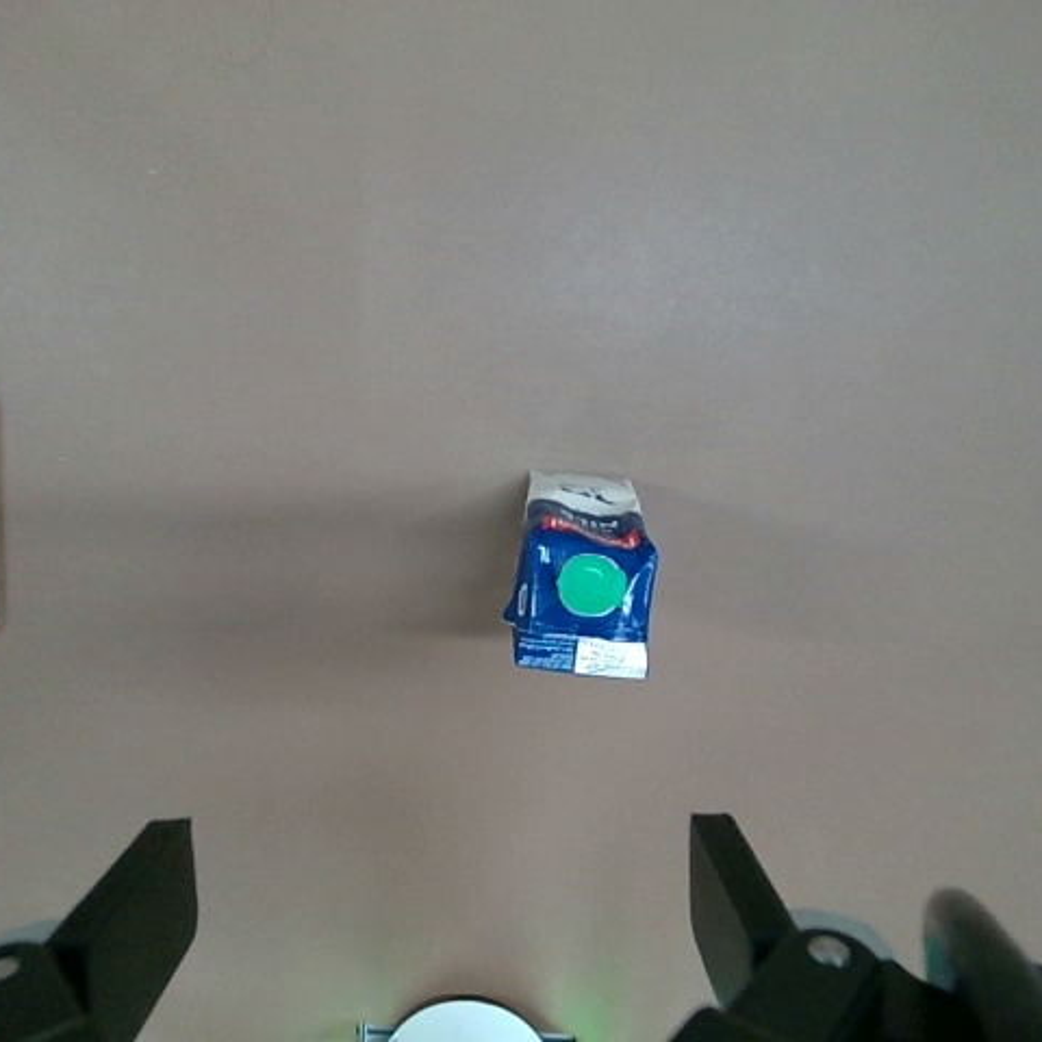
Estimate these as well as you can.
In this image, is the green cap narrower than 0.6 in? no
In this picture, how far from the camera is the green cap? 17.3 in
